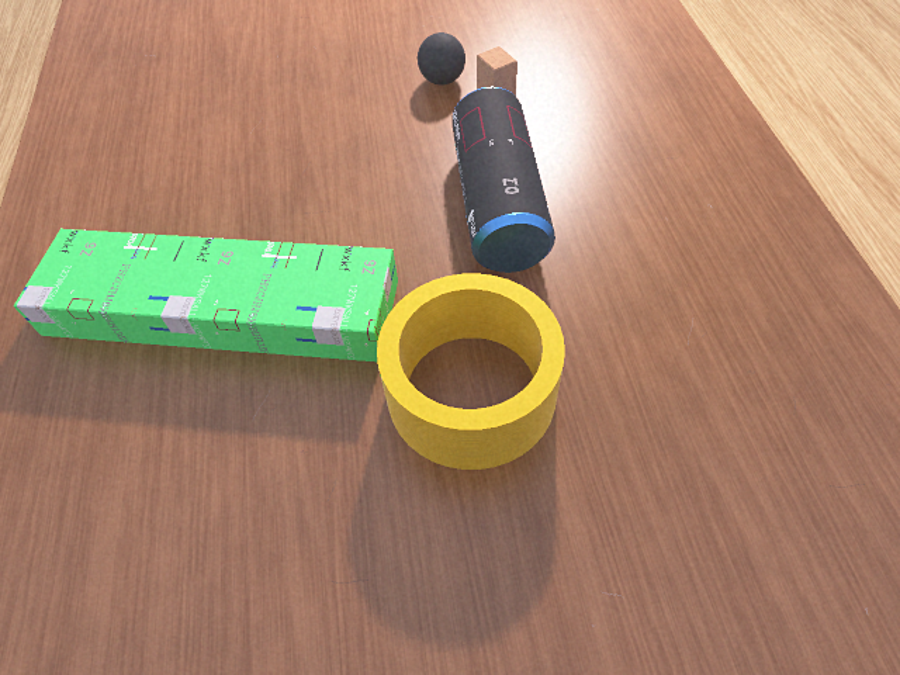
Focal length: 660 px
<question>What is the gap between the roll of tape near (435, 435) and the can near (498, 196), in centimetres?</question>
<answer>About 3.5cm.</answer>
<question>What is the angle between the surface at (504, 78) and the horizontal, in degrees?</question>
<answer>About 90°.</answer>
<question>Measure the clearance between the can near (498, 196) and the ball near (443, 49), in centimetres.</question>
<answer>About 6.7cm.</answer>
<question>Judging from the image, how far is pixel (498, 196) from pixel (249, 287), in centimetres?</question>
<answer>About 16.1cm.</answer>
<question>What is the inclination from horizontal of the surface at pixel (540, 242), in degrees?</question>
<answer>About 90°.</answer>
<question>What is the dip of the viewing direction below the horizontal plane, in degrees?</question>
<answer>About 55°.</answer>
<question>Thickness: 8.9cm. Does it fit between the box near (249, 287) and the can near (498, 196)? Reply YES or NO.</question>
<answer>NO.</answer>
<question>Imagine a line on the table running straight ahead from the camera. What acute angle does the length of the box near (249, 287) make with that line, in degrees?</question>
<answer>About 80°.</answer>
